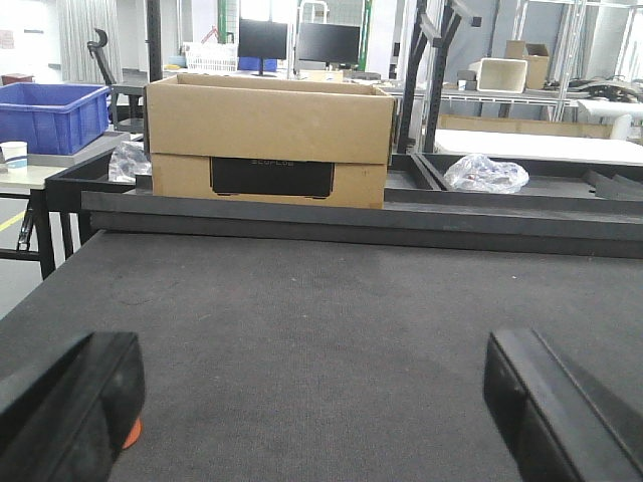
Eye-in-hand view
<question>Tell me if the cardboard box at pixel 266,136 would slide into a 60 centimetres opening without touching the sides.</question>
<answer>Yes.</answer>
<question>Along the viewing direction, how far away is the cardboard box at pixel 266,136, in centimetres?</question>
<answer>Around 95.9 centimetres.</answer>
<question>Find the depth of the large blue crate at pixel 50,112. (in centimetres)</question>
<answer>Around 151.5 centimetres.</answer>
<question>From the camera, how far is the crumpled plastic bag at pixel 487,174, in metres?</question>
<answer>Around 1.770 metres.</answer>
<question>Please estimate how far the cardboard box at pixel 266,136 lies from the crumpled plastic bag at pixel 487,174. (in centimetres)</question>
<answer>Around 107.7 centimetres.</answer>
